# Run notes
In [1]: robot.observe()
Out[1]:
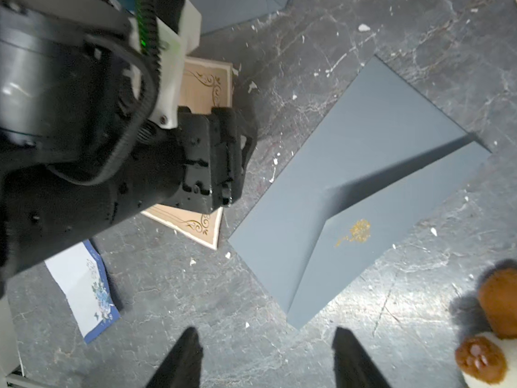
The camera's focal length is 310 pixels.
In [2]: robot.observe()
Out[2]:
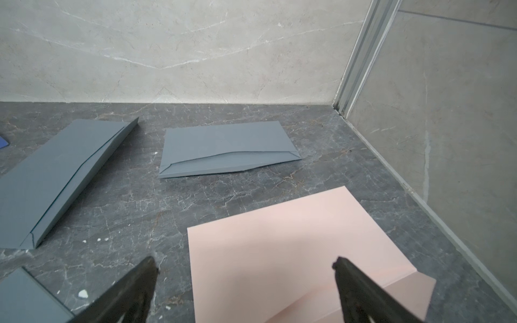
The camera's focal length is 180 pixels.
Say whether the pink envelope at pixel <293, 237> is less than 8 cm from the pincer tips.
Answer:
no
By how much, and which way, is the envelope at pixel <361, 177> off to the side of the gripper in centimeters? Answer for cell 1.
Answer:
7.5 right
